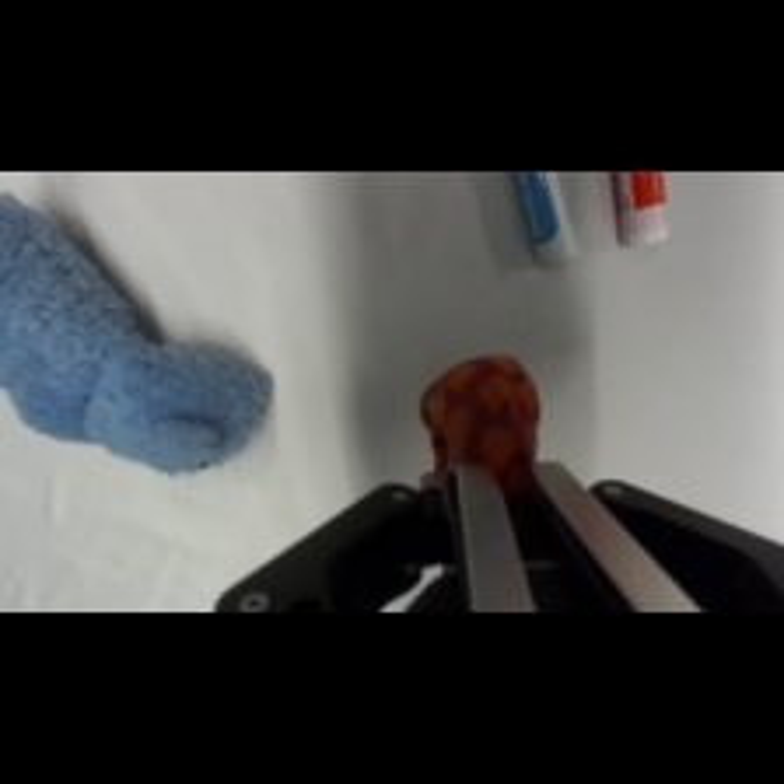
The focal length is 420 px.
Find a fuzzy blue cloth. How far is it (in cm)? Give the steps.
Position in the image: (124, 369)
Endpoints: (45, 433), (131, 309)
Size in pixels = √((131 - 45)² + (433 - 309)²) = 151 px
True size ≈ 6.5 cm
Depth = focal length · true size / size in pixels = 420 · 6.5 / 151 = 18.1 cm
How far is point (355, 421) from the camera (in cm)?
23.2
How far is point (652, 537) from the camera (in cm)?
9.6
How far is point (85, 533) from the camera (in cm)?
25.6
